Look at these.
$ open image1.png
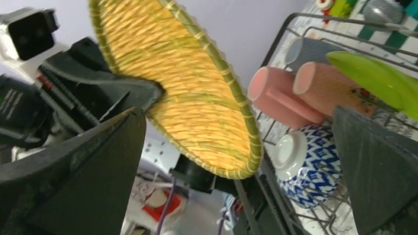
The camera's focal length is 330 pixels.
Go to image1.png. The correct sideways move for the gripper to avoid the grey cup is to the left.
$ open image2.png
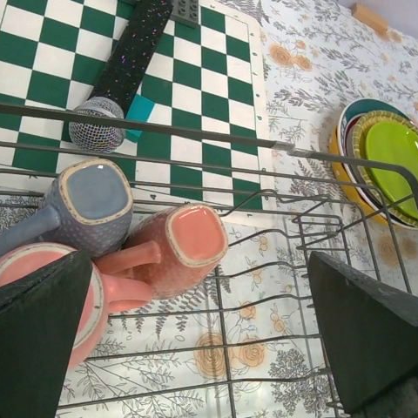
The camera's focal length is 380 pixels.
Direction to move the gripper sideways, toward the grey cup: left.
